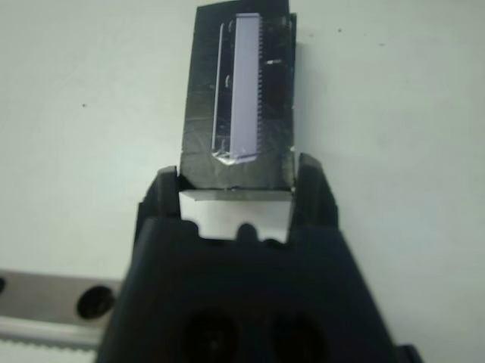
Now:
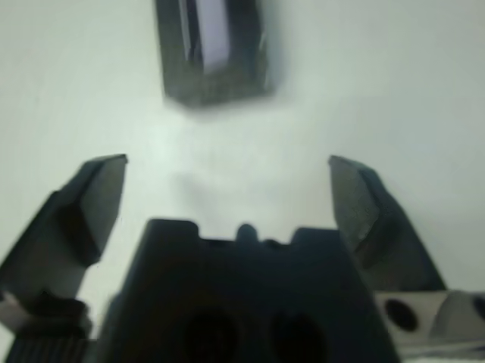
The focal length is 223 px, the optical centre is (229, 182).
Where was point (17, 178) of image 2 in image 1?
[27, 193]
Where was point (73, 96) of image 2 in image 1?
[113, 134]
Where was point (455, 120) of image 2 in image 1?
[451, 239]
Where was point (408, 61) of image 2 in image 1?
[414, 181]
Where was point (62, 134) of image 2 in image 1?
[90, 164]
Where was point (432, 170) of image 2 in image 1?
[430, 280]
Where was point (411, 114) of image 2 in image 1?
[414, 225]
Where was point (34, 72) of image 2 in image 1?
[83, 104]
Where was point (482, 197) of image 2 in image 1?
[471, 314]
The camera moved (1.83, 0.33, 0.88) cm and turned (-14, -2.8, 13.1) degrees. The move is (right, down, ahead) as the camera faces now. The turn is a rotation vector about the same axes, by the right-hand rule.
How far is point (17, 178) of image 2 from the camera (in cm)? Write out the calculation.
In image 1: (27, 193)
Lens distortion: small
Corrected for the turn = (27, 193) rotated by (14, 2.8, -13.1) degrees = (48, 182)
Parallax in x = 48 − 17 = 31 px
Pixels from centre = 48 − 229 = -181 px
Depth = (focal length × move right − pixels from centre × move ahead) ÷ parallax = (223 × 1.83 − (-181) × 0.88) ÷ 31 = (408.09 − (-159.28)) ÷ 31 = 567.37 ÷ 31 = 18.3 cm
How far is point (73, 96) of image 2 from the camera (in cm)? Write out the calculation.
In image 1: (113, 134)
Lens distortion: small
Corrected for the turn = (113, 134) rotated by (14, 2.8, -13.1) degrees = (104, 104)
Parallax in x = 104 − 73 = 31 px
Pixels from centre = 104 − 229 = -125 px
Depth = (focal length × move right − pixels from centre × move ahead) ÷ parallax = (223 × 1.83 − (-125) × 0.88) ÷ 31 = (408.09 − (-110)) ÷ 31 = 518.09 ÷ 31 = 16.7 cm
